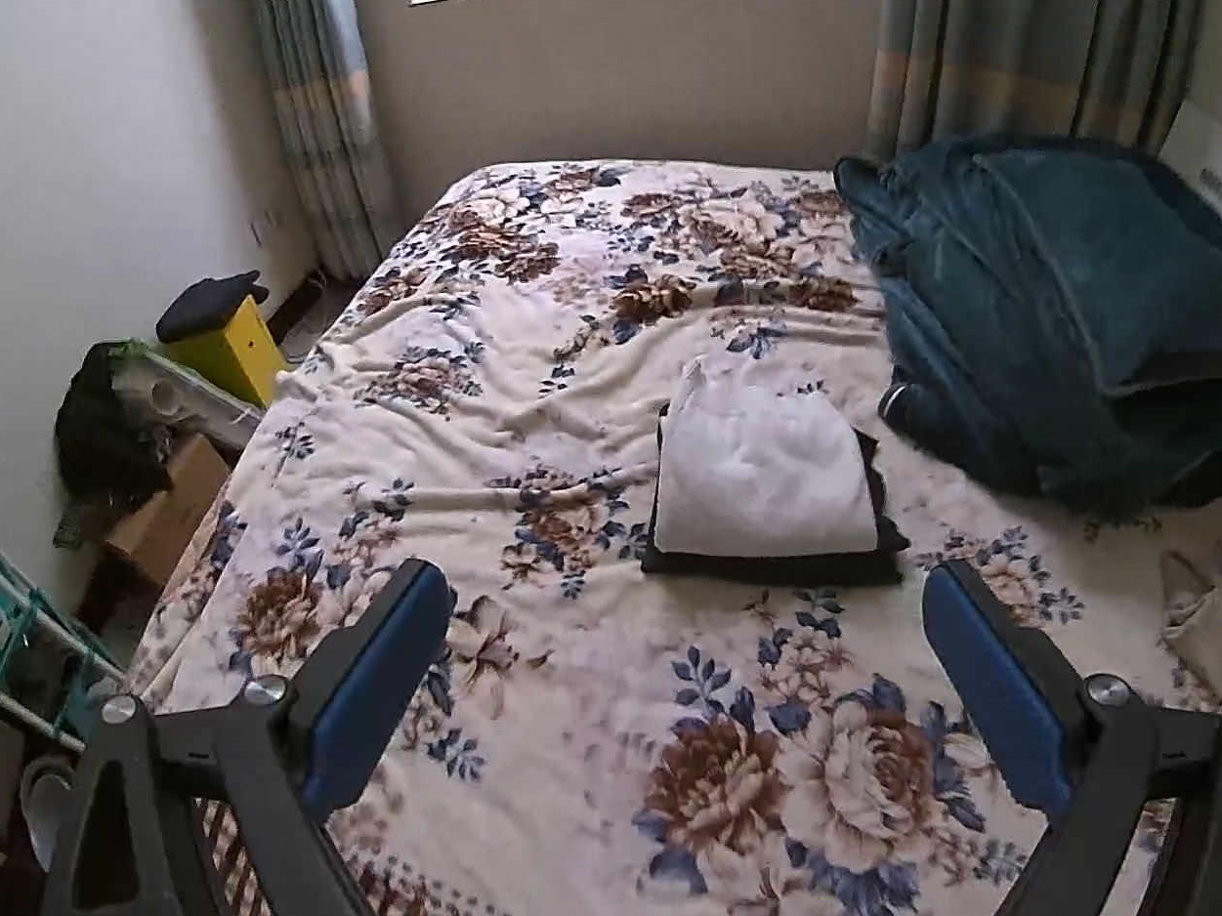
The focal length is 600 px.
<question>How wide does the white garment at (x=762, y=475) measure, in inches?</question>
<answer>Somewhere near 9.2 in.</answer>
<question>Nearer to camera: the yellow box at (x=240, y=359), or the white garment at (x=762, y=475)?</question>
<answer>That's the white garment.</answer>
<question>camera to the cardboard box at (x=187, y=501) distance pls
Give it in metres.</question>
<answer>Estimated at 1.056 m.</answer>
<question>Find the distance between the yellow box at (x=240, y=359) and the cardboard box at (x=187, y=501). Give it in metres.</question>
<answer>The distance is about 0.403 m.</answer>
